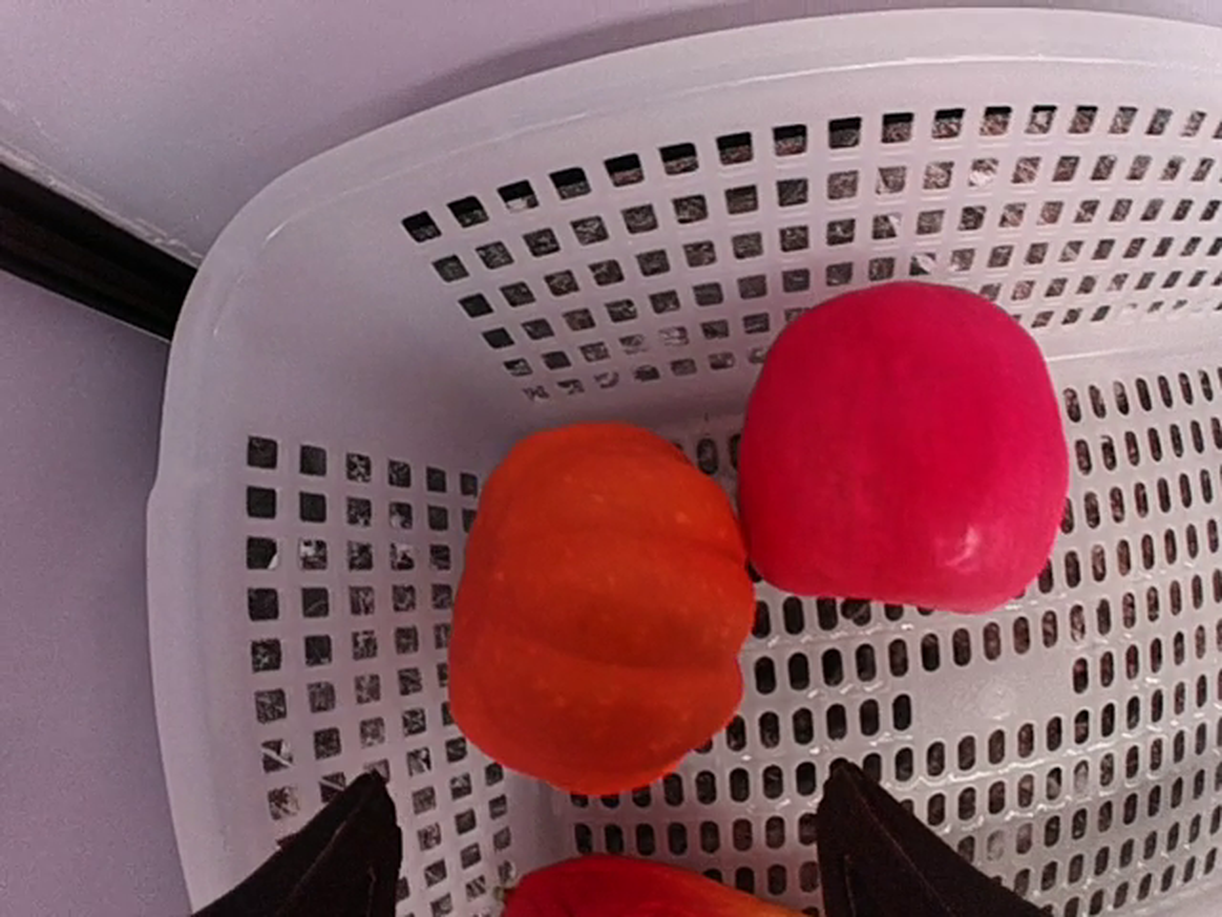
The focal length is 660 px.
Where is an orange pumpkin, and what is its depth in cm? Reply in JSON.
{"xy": [604, 606], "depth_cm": 10.9}
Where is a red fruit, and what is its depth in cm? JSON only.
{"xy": [905, 467], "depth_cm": 10.1}
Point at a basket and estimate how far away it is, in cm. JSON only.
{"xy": [592, 239], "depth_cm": 13.0}
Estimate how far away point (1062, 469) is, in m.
0.103
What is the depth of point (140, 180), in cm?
20.5
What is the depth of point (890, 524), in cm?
10.2
